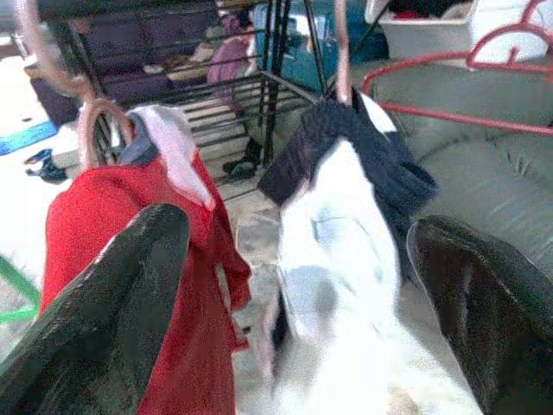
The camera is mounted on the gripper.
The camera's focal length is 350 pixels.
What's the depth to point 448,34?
Approximately 85.1 cm.
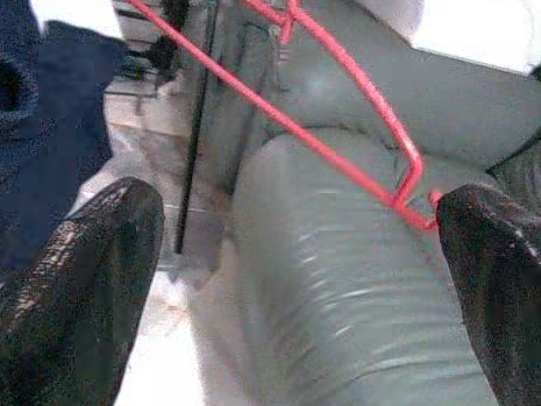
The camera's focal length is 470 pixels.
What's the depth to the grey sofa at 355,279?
Approximately 59.0 cm.
